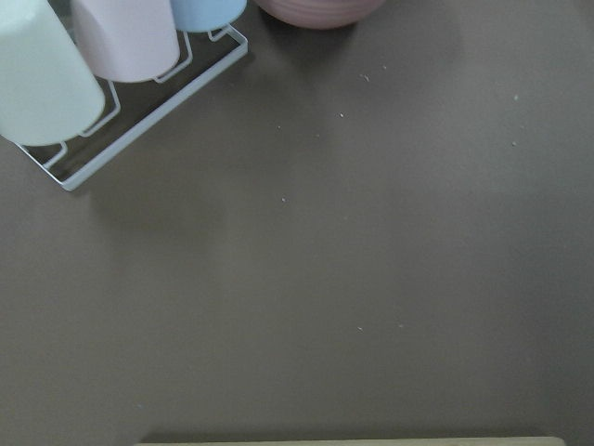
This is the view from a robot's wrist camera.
the surface at (28, 67) distance from lens (millimetres) = 253
relative depth the surface at (278, 177) wrt the surface at (178, 349) (millimetres) = 61
lens-to-surface at (283, 281) distance (millimetres) = 367
